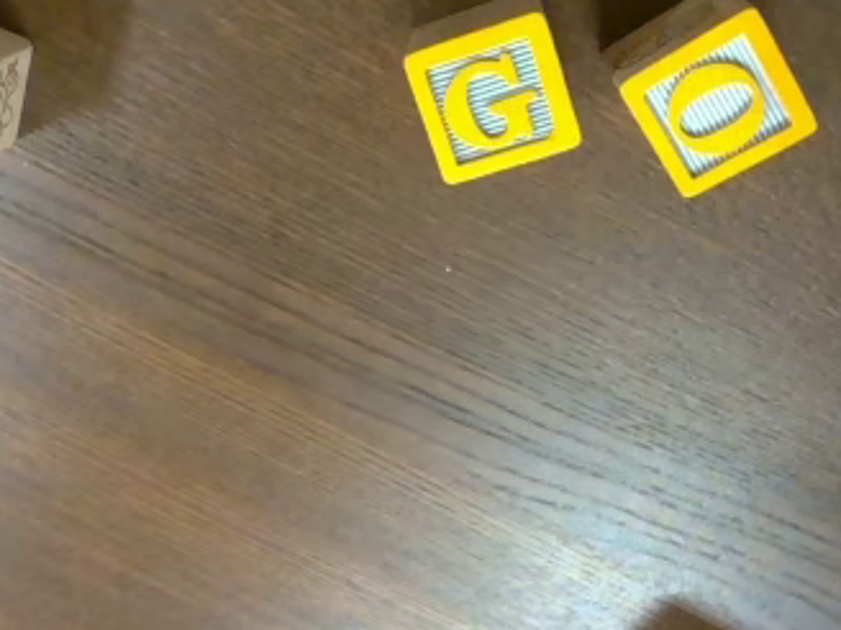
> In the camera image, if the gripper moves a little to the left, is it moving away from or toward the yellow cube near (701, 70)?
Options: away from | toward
away from
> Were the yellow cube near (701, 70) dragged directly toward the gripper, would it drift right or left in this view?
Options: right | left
left
